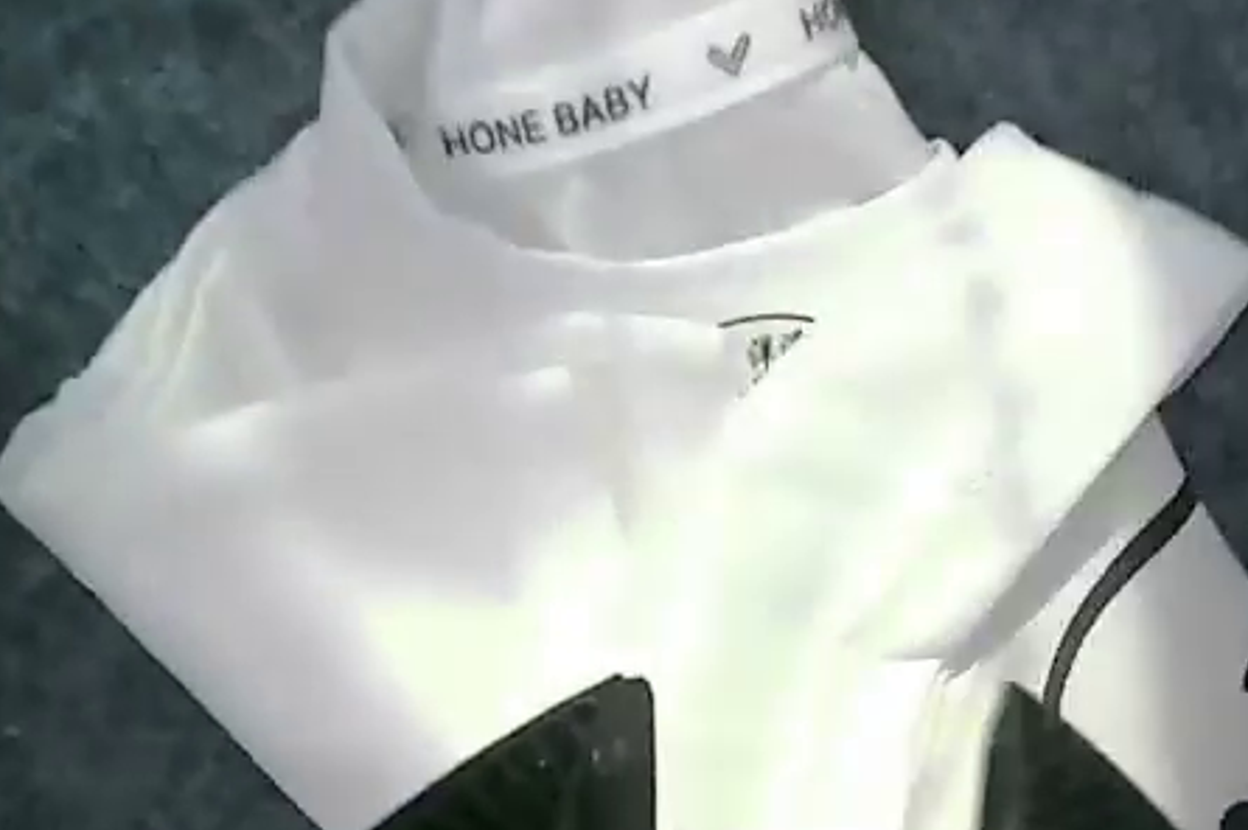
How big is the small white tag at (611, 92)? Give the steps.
Actual size ≈ 6.2 cm
Opposite edges: (415, 158), (846, 14)
Apparent size = √((846 - 415)² + (158 - 14)²) = 454 px
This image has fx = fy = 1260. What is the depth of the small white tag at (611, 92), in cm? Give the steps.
Depth = focal length · actual size / apparent size = 1260 · 6.2 / 454 = 17.2 cm
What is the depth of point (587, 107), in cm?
17.3
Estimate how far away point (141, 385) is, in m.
0.173
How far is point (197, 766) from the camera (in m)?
0.198
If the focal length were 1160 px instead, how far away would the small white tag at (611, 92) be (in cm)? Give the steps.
Depth = focal length · actual size / apparent size = 1160 · 6.2 / 454 = 15.8 cm
